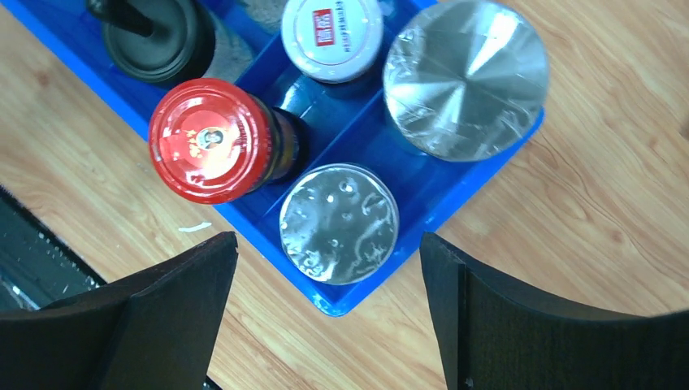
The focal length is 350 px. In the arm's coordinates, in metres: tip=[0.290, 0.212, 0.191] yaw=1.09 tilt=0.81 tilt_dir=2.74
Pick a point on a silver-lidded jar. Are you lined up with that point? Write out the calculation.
Silver-lidded jar: pixel (338, 213)
Going straight down, the gripper lands at: (330, 233)
Error right in the picture ≈ 0.003 m
Error up in the picture ≈ 0.009 m
Picture right, in the arm's axes = (cos(yaw), sin(yaw)) = (cos(1.09), sin(1.09)) = (0.462, 0.887)
Picture up, in the arm's axes = (-sin(yaw), cos(yaw)) = (-0.887, 0.462)
Move = error right * picture right + error up * picture up = 0.003 * (0.462, 0.887) + 0.009 * (-0.887, 0.462) = (-0.007, 0.007) m
Target = tip + move = (0.290, 0.212) + (-0.007, 0.007) = (0.283, 0.219) m
Length of the move = sqrt((-0.007)^2 + 0.007^2) = 0.010 m
Lined up (within 0.02 m)? 0.010 < 0.02, so yes
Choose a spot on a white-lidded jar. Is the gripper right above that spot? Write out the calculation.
White-lidded jar: pixel (331, 28)
Going straight down, the gripper lands at: (330, 233)
Error right in the picture ≈ -0.006 m
Error up in the picture ≈ 0.113 m
Picture right, in the arm's axes = (cos(yaw), sin(yaw)) = (cos(1.09), sin(1.09)) = (0.462, 0.887)
Picture up, in the arm's axes = (-sin(yaw), cos(yaw)) = (-0.887, 0.462)
Move = error right * picture right + error up * picture up = -0.006 * (0.462, 0.887) + 0.113 * (-0.887, 0.462) = (-0.103, 0.047) m
Target = tip + move = (0.290, 0.212) + (-0.103, 0.047) = (0.187, 0.259) m
Length of the move = sqrt((-0.103)^2 + 0.047^2) = 0.113 m
Lined up (within 0.02 m)? 0.113 >= 0.02, so no
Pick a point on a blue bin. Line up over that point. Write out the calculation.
Blue bin: pixel (274, 80)
Going straight down, the gripper lands at: (330, 233)
Error right in the picture ≈ -0.068 m
Error up in the picture ≈ 0.108 m
Picture right, in the arm's axes = (cos(yaw), sin(yaw)) = (cos(1.09), sin(1.09)) = (0.462, 0.887)
Picture up, in the arm's axes = (-sin(yaw), cos(yaw)) = (-0.887, 0.462)
Move = error right * picture right + error up * picture up = -0.068 * (0.462, 0.887) + 0.108 * (-0.887, 0.462) = (-0.127, -0.010) m
Target = tip + move = (0.290, 0.212) + (-0.127, -0.010) = (0.163, 0.202) m
Length of the move = sqrt((-0.127)^2 + (-0.010)^2) = 0.127 m
Lined up before the move (within 0.02 m)? 0.127 >= 0.02, so no
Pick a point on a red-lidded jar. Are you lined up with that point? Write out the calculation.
Red-lidded jar: pixel (226, 148)
Going straight down, the gripper lands at: (330, 233)
Error right in the picture ≈ -0.056 m
Error up in the picture ≈ 0.040 m
Picture right, in the arm's axes = (cos(yaw), sin(yaw)) = (cos(1.09), sin(1.09)) = (0.462, 0.887)
Picture up, in the arm's axes = (-sin(yaw), cos(yaw)) = (-0.887, 0.462)
Move = error right * picture right + error up * picture up = -0.056 * (0.462, 0.887) + 0.040 * (-0.887, 0.462) = (-0.061, -0.031) m
Target = tip + move = (0.290, 0.212) + (-0.061, -0.031) = (0.229, 0.181) m
Length of the move = sqrt((-0.061)^2 + (-0.031)^2) = 0.068 m
Lined up (within 0.02 m)? 0.068 >= 0.02, so no
